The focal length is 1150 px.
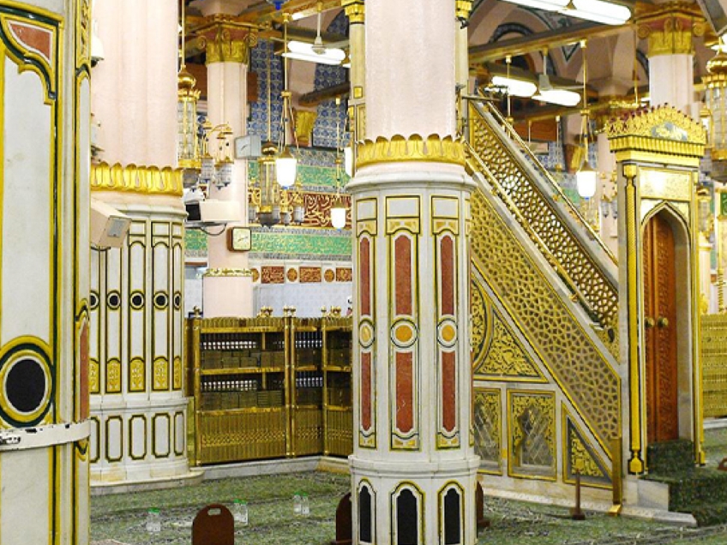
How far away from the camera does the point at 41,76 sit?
5.73 ft

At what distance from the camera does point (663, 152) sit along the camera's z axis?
780 centimetres

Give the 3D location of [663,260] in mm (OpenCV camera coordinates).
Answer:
(2030, -86, 7912)

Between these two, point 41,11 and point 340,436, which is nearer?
point 41,11

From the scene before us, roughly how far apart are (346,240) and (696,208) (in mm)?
11285

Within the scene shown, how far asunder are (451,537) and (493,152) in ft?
11.7

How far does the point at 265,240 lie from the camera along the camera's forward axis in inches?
701

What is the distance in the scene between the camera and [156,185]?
30.7ft

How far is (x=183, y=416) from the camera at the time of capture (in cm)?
929

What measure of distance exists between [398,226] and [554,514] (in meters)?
2.62

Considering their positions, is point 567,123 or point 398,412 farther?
point 567,123

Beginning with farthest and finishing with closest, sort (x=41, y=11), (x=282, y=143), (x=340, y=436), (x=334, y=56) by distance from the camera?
1. (x=282, y=143)
2. (x=334, y=56)
3. (x=340, y=436)
4. (x=41, y=11)

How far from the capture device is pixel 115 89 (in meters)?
9.25

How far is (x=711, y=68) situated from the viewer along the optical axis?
9452 mm

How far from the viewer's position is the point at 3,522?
167cm

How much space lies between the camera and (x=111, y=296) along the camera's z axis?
901cm

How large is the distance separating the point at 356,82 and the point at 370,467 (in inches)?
102

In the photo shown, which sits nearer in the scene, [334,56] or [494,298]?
[494,298]

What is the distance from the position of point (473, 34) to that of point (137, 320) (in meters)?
10.6

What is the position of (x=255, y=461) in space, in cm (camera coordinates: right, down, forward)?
(-92, 159, 973)

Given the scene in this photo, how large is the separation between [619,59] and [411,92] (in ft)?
44.3

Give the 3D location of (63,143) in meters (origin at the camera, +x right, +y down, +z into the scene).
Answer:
(-0.47, -0.20, 1.79)

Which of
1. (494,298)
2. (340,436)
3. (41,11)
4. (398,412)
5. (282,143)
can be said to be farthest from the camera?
(282,143)
